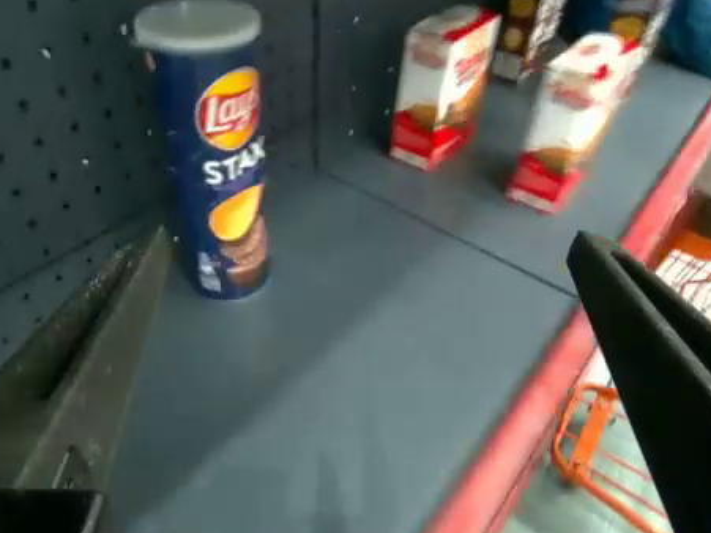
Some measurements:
**In terms of distance from the camera, by what margin does the spot at 33,316 exceed the spot at 670,339 in m? Roughly is fine. Number only.**
0.26

**For this image, is the spot at 18,409 less than 0.1 m away from the camera?**
yep

**How far into the scene is the spot at 93,464, counting from the camera in m? Roughly is fine. Number only.**
0.08

**How far does the camera sit from the spot at 90,398 in m? Roughly is fine. Number only.**
0.08

